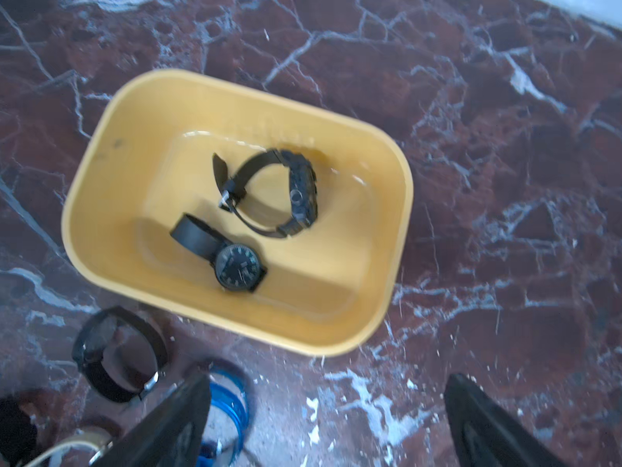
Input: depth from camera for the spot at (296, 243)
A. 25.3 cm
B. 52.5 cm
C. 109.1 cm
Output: A
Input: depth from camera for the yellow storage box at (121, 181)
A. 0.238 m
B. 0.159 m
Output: A
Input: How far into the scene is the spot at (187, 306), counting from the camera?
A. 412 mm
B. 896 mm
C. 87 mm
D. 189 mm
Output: D
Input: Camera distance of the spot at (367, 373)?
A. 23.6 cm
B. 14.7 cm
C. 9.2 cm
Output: A
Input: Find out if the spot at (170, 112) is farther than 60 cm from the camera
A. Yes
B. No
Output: B
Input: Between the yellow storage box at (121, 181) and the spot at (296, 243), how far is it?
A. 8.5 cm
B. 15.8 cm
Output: B
